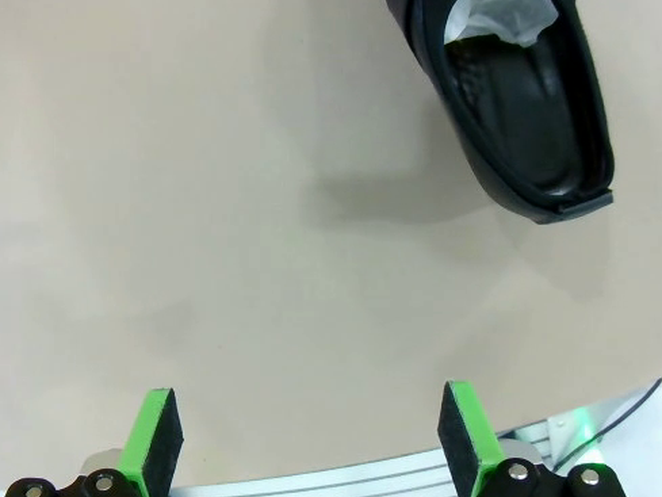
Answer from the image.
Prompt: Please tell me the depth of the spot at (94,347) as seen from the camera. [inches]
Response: Estimated at 14 in.

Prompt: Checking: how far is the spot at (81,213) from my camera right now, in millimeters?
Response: It's about 321 mm away.

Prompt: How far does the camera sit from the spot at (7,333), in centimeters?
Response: Roughly 37 cm.

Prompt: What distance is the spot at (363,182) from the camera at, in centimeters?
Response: Around 29 cm.

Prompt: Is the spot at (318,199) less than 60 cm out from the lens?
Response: yep

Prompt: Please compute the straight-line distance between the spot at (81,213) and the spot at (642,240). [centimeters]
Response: I'd say 38 cm.

